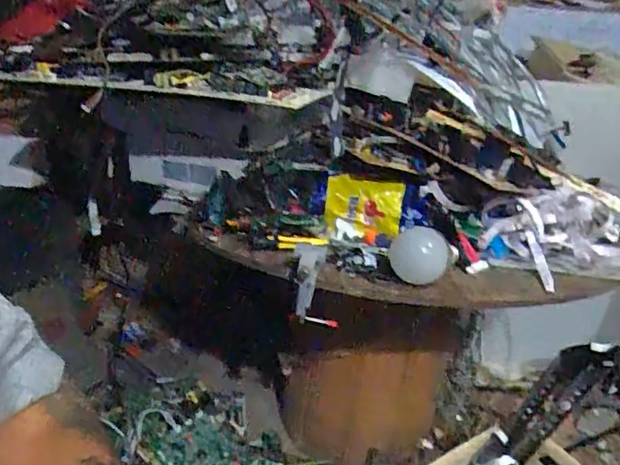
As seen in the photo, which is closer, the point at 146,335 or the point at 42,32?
the point at 42,32

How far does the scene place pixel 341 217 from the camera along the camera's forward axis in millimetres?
735

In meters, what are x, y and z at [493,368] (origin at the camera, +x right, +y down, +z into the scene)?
(0.436, 0.322, 1.333)

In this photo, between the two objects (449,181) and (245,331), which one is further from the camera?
(245,331)

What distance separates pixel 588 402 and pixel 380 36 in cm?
90.9

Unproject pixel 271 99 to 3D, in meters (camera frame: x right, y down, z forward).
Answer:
(-0.045, -0.155, 0.654)

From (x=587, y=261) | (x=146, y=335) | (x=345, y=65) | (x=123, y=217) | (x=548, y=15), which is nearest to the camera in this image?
(x=587, y=261)

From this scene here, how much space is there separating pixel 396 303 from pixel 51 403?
396 mm

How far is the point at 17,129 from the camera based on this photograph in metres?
1.020

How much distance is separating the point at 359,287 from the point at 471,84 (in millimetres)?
412

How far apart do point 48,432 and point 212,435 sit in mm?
663

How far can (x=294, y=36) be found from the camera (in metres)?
0.774

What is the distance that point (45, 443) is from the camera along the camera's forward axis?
0.886 ft

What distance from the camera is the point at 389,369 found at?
1064 millimetres

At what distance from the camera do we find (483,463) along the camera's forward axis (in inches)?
33.20

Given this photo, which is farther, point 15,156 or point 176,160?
point 15,156

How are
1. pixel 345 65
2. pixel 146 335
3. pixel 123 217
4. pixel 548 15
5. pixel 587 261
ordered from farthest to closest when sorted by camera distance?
1. pixel 548 15
2. pixel 146 335
3. pixel 123 217
4. pixel 345 65
5. pixel 587 261

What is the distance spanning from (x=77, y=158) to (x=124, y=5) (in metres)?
0.331

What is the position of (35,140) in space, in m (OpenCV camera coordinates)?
(-0.501, -0.168, 1.021)

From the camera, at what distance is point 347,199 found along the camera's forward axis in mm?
727

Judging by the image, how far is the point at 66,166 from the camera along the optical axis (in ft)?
3.439

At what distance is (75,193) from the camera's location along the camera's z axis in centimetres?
110.1

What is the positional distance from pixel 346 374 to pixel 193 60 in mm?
665
